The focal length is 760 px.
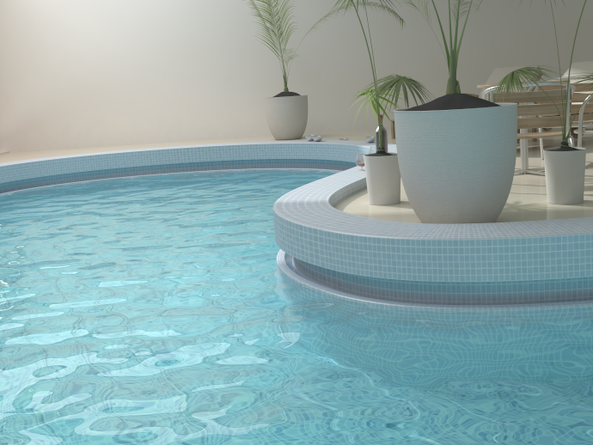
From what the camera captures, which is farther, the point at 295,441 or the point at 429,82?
the point at 429,82

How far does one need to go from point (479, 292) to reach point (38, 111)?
10.3 m

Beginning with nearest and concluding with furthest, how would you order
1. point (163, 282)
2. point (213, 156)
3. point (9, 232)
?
point (163, 282) < point (9, 232) < point (213, 156)

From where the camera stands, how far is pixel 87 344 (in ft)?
11.1

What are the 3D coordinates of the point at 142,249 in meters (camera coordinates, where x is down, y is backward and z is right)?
(0.19, -5.36, -1.08)

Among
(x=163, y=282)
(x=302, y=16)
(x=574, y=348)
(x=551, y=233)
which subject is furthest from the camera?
(x=302, y=16)

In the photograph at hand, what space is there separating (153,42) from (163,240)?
731 centimetres

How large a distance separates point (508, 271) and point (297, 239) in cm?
118

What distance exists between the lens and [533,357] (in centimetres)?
291

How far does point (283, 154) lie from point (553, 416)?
758 centimetres

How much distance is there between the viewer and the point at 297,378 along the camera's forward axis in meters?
2.86

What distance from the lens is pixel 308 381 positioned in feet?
9.26

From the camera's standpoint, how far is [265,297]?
3.95 meters

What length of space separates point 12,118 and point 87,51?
167cm

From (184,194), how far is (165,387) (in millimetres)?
5300

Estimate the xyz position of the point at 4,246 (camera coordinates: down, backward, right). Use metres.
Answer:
(0.18, -5.81, -2.22)

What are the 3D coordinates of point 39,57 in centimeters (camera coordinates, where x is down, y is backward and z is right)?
(-266, -1221, -416)

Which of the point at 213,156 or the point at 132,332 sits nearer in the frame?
the point at 132,332

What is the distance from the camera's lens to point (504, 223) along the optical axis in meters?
3.75

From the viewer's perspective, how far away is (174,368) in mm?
3043

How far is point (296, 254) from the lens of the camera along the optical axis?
420 cm

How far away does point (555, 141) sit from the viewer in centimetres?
853

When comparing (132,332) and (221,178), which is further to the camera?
(221,178)
